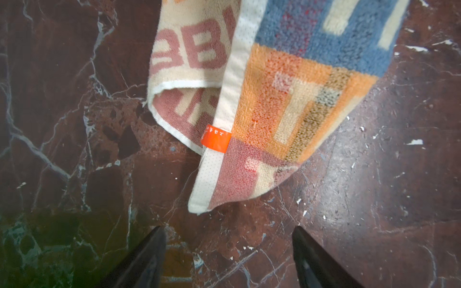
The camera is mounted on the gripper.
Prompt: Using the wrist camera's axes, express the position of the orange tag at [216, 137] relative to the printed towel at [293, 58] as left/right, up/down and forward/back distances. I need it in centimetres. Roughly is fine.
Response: 4 centimetres to the left / 4 centimetres down / 3 centimetres forward.

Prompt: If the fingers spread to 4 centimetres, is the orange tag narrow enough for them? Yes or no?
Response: Yes.

